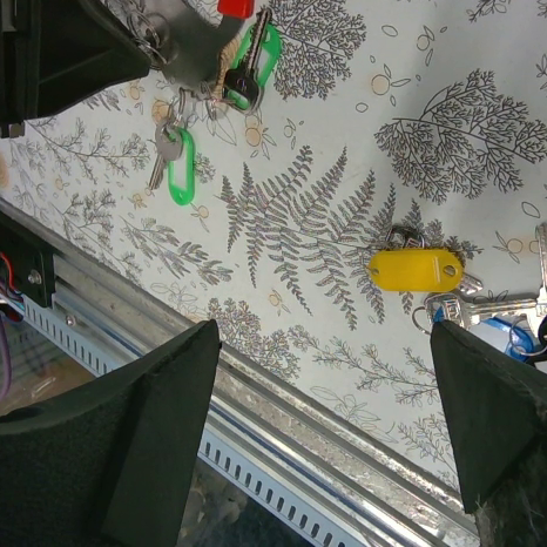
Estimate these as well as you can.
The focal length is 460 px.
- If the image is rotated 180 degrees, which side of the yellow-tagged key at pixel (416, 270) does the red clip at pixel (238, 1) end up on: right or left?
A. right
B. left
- A
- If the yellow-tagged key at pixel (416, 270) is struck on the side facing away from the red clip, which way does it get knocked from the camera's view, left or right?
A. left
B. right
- A
